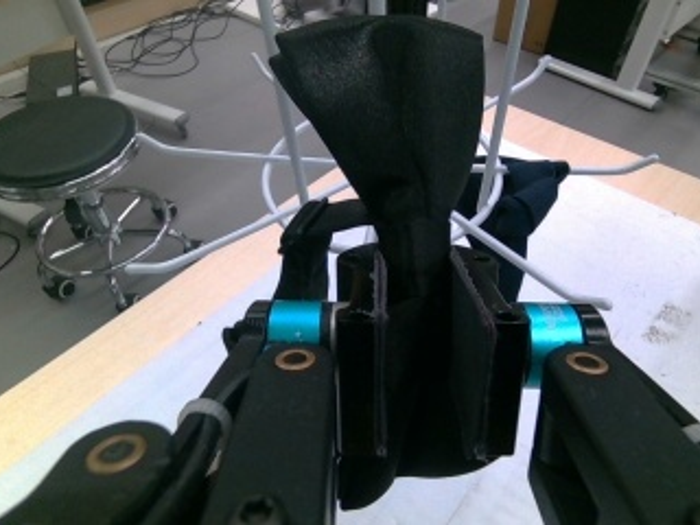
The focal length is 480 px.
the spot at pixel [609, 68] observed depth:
72.4 inches
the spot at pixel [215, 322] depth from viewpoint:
15.7 inches
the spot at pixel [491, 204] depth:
7.2 inches
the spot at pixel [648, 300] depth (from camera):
15.6 inches
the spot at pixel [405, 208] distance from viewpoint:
3.2 inches
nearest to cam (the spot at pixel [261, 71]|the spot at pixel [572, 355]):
The spot at pixel [572, 355]
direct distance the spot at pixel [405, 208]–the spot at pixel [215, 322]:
13.6 inches
